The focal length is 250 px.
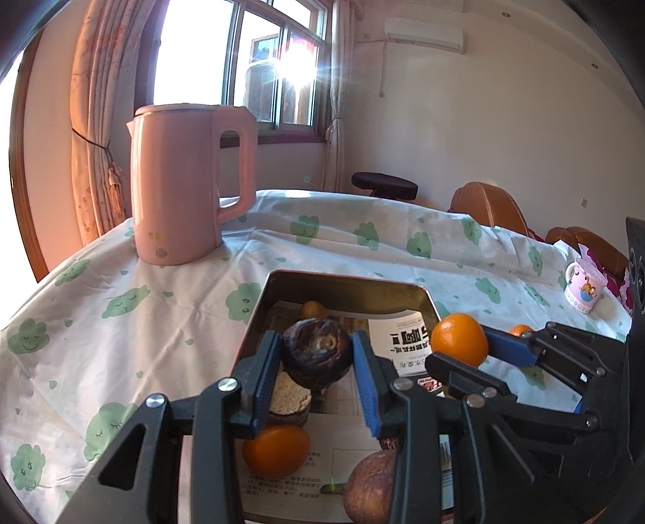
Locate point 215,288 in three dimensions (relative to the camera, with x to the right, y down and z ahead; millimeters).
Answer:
(-113, 14, 263)

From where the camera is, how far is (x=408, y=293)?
0.743ft

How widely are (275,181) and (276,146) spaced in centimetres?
25.7

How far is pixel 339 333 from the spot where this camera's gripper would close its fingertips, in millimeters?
19

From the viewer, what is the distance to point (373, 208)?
1.306 ft

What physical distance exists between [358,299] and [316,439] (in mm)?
138

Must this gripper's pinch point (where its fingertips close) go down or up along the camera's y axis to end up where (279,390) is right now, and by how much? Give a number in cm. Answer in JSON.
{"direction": "down", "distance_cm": 3.5}

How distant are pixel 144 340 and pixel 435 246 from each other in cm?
42.2

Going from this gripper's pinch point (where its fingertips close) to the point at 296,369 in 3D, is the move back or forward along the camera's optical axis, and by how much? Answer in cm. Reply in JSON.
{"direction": "back", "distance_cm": 2.0}

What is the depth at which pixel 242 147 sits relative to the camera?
11.37 inches

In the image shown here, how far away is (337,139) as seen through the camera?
204.9cm

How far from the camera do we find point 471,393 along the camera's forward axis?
94 millimetres

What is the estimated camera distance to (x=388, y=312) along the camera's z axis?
0.244 meters

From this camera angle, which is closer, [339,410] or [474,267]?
[339,410]

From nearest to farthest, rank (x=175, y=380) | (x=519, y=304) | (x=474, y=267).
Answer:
(x=175, y=380) < (x=519, y=304) < (x=474, y=267)

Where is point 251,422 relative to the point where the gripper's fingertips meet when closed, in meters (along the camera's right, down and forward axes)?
(-0.020, 0.011, -0.065)

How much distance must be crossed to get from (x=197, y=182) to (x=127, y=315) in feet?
0.607

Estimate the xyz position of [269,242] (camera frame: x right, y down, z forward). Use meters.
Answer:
(-0.068, -0.049, 0.354)

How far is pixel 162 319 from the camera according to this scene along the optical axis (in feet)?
0.689

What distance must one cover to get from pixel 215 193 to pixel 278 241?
0.117 metres

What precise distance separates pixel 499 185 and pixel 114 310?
2775 millimetres

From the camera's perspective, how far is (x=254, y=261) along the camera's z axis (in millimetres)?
312

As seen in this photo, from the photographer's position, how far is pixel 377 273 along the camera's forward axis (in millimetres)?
315

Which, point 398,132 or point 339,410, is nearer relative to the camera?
point 339,410

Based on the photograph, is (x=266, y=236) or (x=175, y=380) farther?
(x=266, y=236)

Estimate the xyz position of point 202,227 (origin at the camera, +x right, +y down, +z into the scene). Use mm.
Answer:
(-155, -66, 310)

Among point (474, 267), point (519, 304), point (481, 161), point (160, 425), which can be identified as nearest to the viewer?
point (160, 425)
